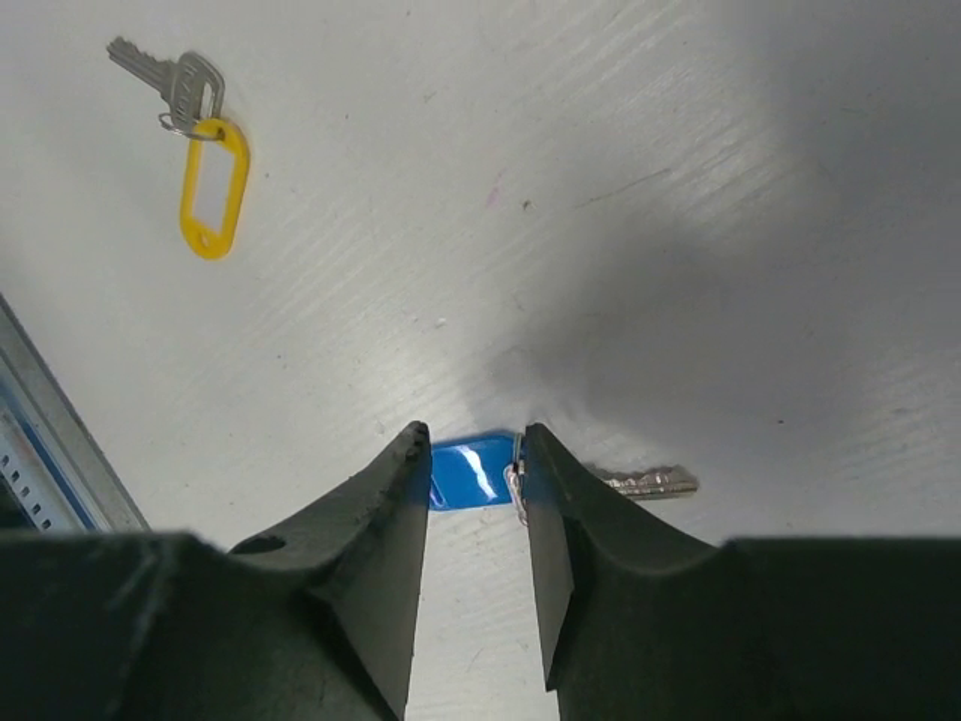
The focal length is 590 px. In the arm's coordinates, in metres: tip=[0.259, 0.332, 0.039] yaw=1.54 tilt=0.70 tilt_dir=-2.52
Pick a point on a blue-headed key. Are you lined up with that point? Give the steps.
Blue-headed key: at (469, 470)
Where the gripper would land if lowered straight down: (513, 402)
Gap right in the image ≈ -0.014 m
Gap up in the image ≈ -0.024 m
Image right, in the arm's axes = (cos(yaw), sin(yaw)) = (cos(1.54), sin(1.54)) = (0.031, 1.000)
Image up, in the arm's axes = (-sin(yaw), cos(yaw)) = (-1.000, 0.031)
Move = gap right × image right + gap up × image up = -0.014 × (0.031, 1.000) + (-0.024) × (-1.000, 0.031) = (0.024, -0.015) m
New position = tip + move = (0.259, 0.332) + (0.024, -0.015) = (0.283, 0.317) m
Distance to move = √(0.024² + (-0.015)²) = 0.028 m
Lined up (within 0.02 m)? 0.028 ≥ 0.02, so no
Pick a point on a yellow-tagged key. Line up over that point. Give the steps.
Yellow-tagged key: at (212, 187)
Where the gripper would land if lowered straight down: (513, 402)
Gap right in the image ≈ -0.111 m
Gap up in the image ≈ 0.058 m
Image right, in the arm's axes = (cos(yaw), sin(yaw)) = (cos(1.54), sin(1.54)) = (0.031, 1.000)
Image up, in the arm's axes = (-sin(yaw), cos(yaw)) = (-1.000, 0.031)
Move = gap right × image right + gap up × image up = -0.111 × (0.031, 1.000) + 0.058 × (-1.000, 0.031) = (-0.061, -0.109) m
New position = tip + move = (0.259, 0.332) + (-0.061, -0.109) = (0.198, 0.223) m
Distance to move = √((-0.061)² + (-0.109)²) = 0.125 m
Lined up to begin with (within 0.02 m)? 0.125 ≥ 0.02, so no
